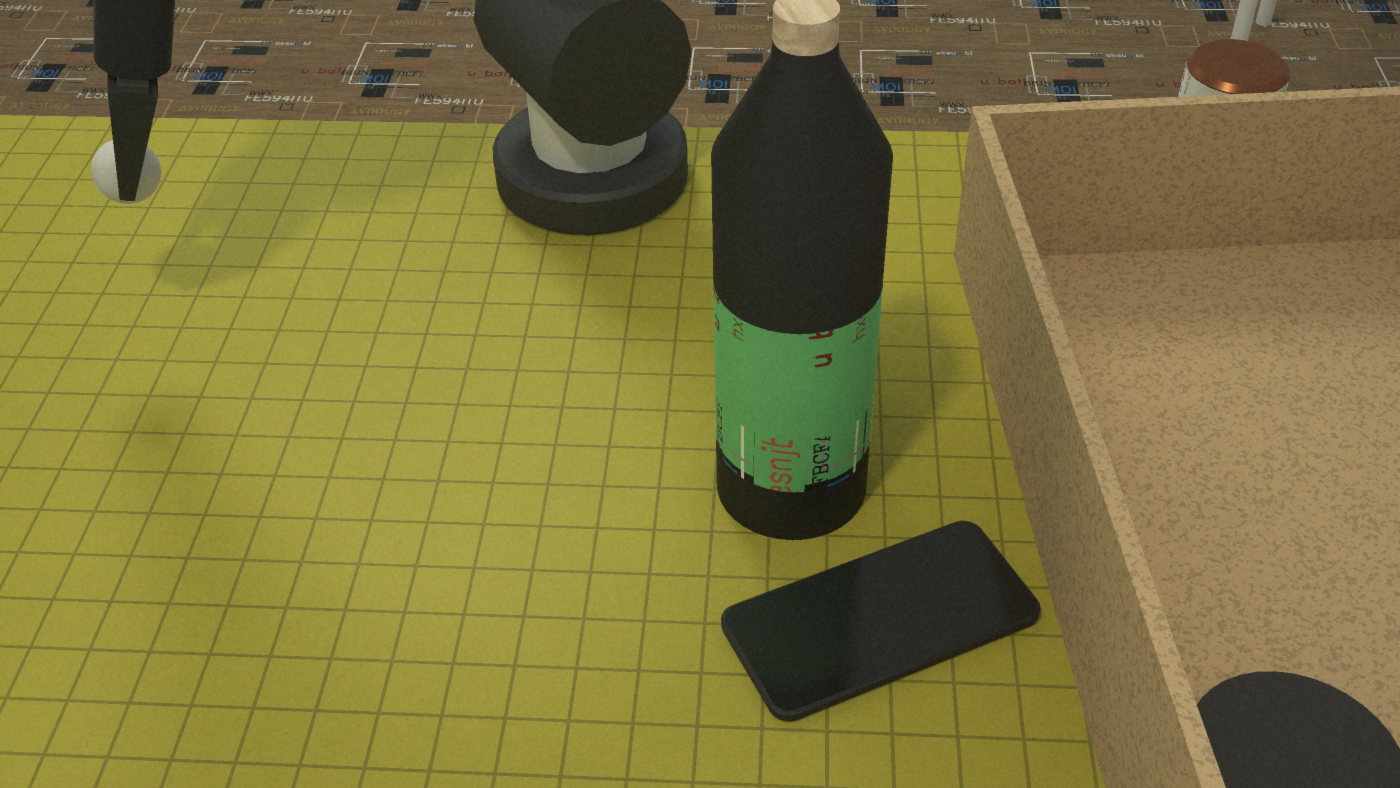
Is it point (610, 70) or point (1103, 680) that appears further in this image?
point (610, 70)

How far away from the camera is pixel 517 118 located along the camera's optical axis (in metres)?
1.120

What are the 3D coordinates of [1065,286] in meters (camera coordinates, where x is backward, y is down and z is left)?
(-1.016, -0.072, -0.245)

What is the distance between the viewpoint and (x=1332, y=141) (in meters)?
0.988

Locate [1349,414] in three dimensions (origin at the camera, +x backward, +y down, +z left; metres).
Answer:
(-0.922, 0.012, -0.395)

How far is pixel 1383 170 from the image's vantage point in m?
1.006

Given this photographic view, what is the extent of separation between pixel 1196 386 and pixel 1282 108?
0.190 m

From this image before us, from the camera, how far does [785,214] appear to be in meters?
0.706

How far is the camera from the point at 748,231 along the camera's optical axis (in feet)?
2.371

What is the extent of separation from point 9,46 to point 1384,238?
2.693 meters

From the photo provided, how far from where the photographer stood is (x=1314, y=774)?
2.416 ft

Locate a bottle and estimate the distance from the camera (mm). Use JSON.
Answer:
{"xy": [798, 283], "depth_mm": 733}

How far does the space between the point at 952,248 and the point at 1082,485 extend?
1.094 feet

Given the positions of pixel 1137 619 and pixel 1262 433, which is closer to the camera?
pixel 1137 619

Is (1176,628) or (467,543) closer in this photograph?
(1176,628)

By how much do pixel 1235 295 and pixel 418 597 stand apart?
1.859 feet

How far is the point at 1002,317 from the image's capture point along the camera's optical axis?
0.910 m

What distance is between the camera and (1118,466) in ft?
2.935
